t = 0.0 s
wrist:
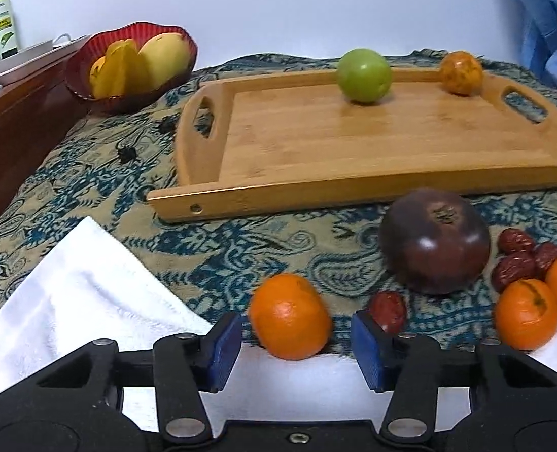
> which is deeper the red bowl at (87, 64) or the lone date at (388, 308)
red bowl
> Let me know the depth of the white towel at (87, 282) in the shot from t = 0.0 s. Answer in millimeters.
214
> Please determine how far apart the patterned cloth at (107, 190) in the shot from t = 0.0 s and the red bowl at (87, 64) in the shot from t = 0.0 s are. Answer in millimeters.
367
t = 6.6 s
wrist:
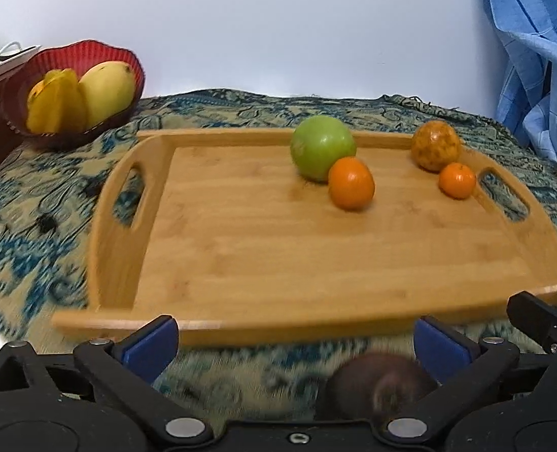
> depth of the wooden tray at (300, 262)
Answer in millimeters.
262
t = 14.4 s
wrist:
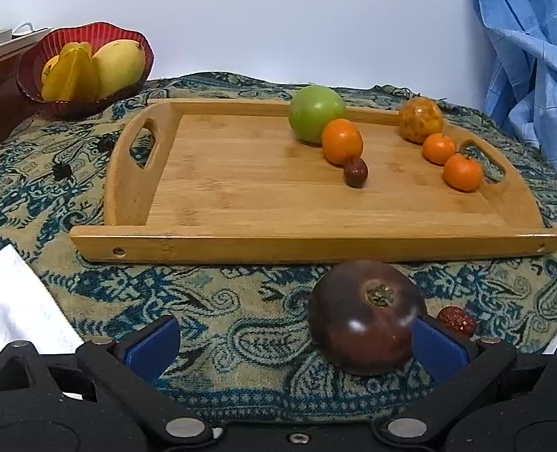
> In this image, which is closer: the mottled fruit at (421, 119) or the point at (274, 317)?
point at (274, 317)
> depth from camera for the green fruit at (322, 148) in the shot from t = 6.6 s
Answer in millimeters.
316
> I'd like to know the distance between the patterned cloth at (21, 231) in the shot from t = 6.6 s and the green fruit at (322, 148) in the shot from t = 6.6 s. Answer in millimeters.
284
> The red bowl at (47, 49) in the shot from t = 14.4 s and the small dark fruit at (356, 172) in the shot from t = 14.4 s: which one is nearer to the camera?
small dark fruit
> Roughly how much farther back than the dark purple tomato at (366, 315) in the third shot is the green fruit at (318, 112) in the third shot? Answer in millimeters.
172
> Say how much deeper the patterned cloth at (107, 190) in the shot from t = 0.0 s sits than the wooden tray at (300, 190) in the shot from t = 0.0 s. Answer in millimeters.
76
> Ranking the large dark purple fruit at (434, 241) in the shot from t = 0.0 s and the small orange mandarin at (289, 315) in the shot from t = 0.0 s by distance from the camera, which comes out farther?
large dark purple fruit
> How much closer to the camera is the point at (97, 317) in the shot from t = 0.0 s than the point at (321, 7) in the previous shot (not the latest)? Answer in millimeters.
437
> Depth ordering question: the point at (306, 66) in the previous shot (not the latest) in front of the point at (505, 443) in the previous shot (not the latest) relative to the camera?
No.
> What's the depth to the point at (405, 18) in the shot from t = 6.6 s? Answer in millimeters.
651
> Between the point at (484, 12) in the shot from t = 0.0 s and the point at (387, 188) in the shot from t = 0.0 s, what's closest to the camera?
point at (387, 188) in the shot from t = 0.0 s
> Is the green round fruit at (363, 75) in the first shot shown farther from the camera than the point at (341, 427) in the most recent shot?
Yes.
